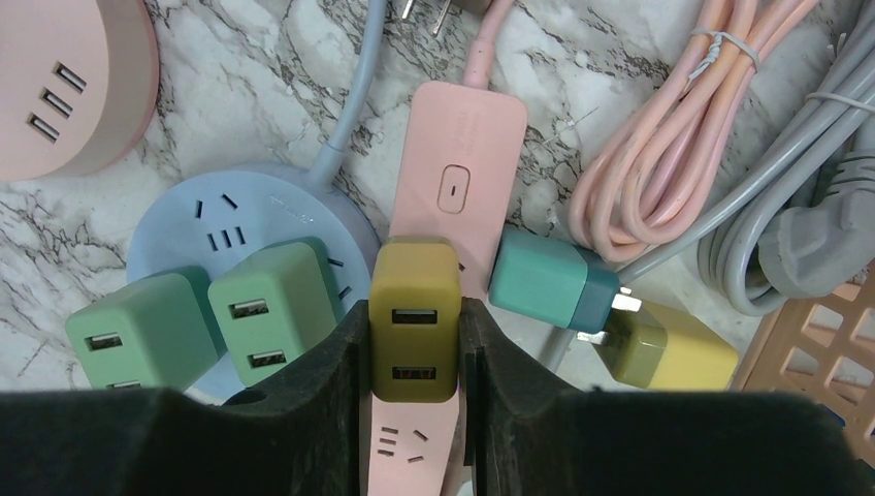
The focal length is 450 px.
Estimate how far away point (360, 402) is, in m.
0.09
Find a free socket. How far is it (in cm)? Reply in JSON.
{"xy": [404, 444], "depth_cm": 20.6}
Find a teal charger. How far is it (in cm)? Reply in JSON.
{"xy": [547, 284], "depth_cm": 16.8}
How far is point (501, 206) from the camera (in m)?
0.17
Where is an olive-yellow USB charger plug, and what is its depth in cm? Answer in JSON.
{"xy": [415, 310], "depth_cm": 12.4}
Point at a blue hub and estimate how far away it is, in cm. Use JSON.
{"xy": [206, 222], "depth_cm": 18.1}
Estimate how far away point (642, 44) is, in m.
0.18
